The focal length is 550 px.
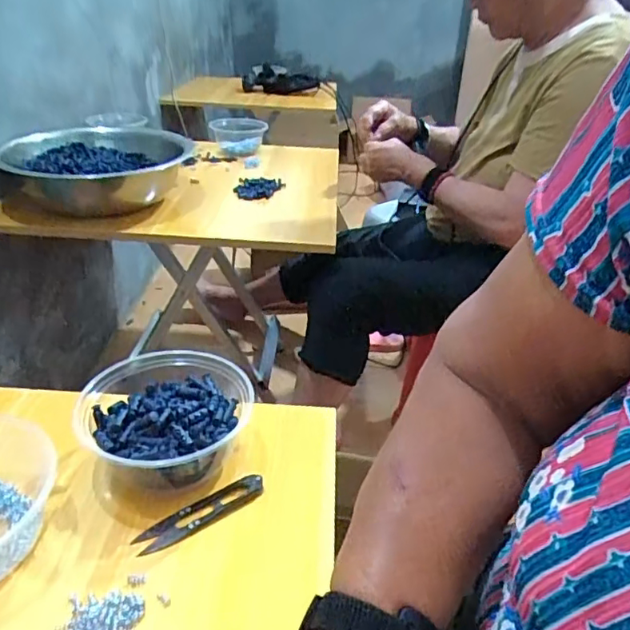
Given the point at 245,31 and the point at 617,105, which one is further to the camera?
the point at 245,31

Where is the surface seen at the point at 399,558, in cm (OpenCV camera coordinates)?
(4.2, 12.0, 27.3)

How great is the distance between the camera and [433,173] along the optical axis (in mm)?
1001

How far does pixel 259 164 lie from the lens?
3.981 ft

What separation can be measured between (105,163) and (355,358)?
0.55 m

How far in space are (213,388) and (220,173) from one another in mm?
769

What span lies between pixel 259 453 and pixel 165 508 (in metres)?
0.09

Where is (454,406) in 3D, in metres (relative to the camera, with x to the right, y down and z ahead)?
(0.076, 0.050, 0.303)

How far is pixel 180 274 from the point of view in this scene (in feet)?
3.58

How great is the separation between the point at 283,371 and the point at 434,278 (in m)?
0.56

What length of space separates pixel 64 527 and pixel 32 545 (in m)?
0.02

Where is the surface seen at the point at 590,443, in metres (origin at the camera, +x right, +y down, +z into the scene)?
(0.113, 0.053, 0.227)

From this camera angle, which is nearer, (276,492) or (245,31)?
(276,492)

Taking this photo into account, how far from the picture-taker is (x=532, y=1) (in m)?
0.87

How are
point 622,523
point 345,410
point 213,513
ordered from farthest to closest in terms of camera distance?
point 345,410
point 213,513
point 622,523

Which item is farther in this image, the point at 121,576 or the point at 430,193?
the point at 430,193

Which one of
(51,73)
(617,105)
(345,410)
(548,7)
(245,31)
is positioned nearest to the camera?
(617,105)

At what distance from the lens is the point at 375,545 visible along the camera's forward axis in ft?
0.93

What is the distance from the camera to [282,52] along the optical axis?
201.1cm

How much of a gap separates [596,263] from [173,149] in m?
0.92

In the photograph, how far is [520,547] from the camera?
0.23m

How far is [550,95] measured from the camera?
0.84 m

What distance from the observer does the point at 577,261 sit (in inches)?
9.01
